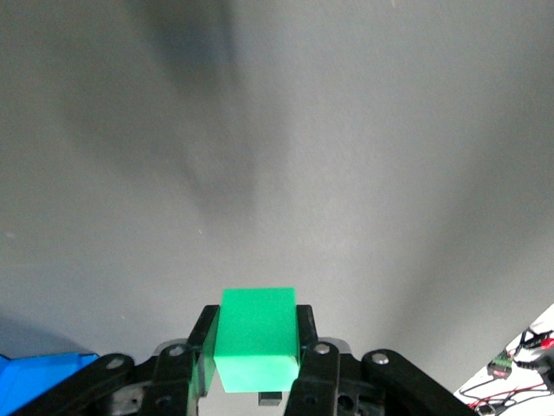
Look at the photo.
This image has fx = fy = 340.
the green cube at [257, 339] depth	13.4 cm
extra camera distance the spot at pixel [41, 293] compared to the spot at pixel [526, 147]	10.8 cm
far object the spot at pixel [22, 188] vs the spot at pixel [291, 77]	the spot at pixel [22, 188]
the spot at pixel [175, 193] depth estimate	26.1 cm
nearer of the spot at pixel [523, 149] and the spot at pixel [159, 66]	the spot at pixel [159, 66]
